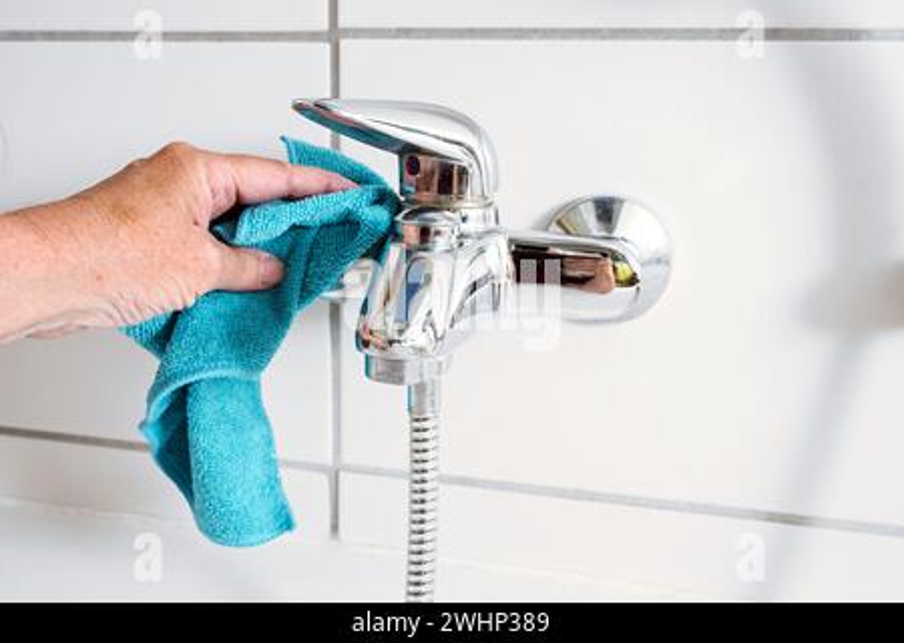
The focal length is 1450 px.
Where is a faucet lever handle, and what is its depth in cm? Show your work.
Location: (418, 145)
Opposite edges: (294, 101), (495, 181)
Size in the image = sqrt((495 - 294)^2 + (181 - 101)^2) = 216 px
Actual size ≈ 12.3 cm
Distance = focal length * actual size / size in the image = 1450 * 12.3 / 216 = 82.6 cm
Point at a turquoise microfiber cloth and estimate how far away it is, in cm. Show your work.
Location: (244, 344)
Opposite edges: (195, 517), (332, 151)
Size in the image = sqrt((332 - 195)^2 + (517 - 151)^2) = 391 px
Actual size ≈ 24.4 cm
Distance = focal length * actual size / size in the image = 1450 * 24.4 / 391 = 90.5 cm
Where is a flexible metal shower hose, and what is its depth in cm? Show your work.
Location: (422, 489)
Opposite edges: (420, 601), (426, 382)
Size in the image = sqrt((426 - 420)^2 + (601 - 382)^2) = 219 px
Actual size ≈ 13.6 cm
Distance = focal length * actual size / size in the image = 1450 * 13.6 / 219 = 90.0 cm
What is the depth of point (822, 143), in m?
0.908
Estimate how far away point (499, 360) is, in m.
1.006
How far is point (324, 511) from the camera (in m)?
1.079
